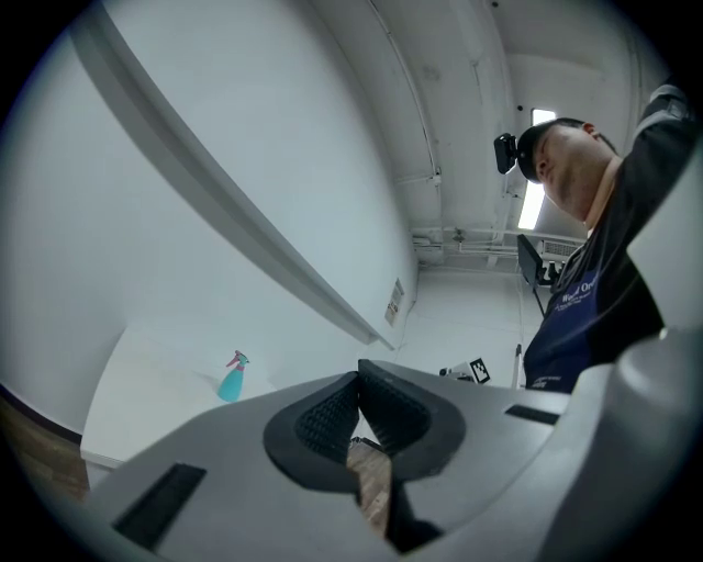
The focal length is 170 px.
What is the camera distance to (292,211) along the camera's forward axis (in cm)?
75.7

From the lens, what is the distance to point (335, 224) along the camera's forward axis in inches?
40.58

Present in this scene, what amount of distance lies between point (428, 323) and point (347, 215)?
2145mm

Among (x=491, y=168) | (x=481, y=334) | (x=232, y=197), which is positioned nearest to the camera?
(x=232, y=197)

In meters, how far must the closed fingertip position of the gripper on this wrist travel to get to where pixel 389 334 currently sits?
2.111

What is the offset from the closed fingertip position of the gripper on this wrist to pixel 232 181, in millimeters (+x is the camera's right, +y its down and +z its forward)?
(-490, -440, 398)

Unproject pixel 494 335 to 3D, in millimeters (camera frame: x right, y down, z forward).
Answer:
(2023, 809, 1912)

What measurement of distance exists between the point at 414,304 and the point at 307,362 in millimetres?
2129

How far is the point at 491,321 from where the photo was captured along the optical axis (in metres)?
2.040

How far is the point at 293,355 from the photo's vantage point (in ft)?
3.435

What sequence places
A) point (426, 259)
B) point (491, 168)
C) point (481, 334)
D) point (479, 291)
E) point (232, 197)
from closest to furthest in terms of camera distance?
point (232, 197) < point (491, 168) < point (481, 334) < point (479, 291) < point (426, 259)

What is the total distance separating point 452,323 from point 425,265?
3.895 ft

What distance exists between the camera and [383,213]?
5.266ft

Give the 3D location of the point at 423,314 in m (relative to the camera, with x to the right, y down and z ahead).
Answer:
(1.129, 0.577, 2.586)

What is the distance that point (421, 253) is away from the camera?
9.065ft

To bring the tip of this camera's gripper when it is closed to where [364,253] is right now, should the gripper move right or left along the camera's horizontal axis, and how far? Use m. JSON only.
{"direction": "right", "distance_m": 0.069}

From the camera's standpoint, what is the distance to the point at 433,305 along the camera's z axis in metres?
2.602

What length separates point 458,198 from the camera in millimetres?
1887

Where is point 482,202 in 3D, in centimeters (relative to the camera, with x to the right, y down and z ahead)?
(170.4, -103.0, 177.1)

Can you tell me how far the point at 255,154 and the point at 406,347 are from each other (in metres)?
2.702

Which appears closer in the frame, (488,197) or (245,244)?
(245,244)

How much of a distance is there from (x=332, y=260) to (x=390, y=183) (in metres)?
1.271

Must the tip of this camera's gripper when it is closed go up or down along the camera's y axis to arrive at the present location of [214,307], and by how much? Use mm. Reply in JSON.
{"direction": "down", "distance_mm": 79}

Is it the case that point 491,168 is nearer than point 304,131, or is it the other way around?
point 304,131

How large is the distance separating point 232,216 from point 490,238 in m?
2.992

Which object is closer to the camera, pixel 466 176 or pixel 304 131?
pixel 304 131

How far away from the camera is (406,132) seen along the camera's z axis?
132.6 centimetres
